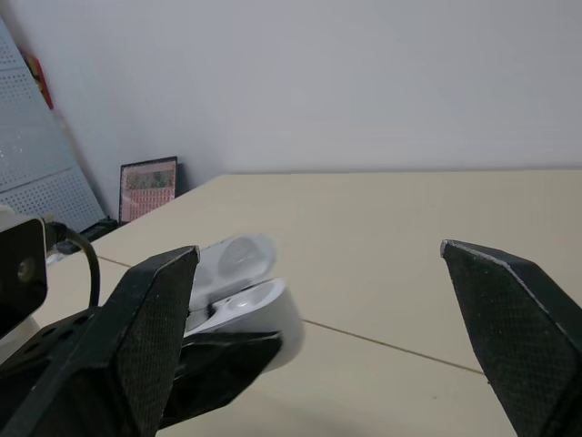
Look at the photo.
farther from viewpoint the spot at (196, 344) vs the spot at (534, 285): The spot at (196, 344).
the case at pixel (259, 314) range from camera: 118 millimetres.
lens-to-spot at (142, 306) distance: 66 millimetres.
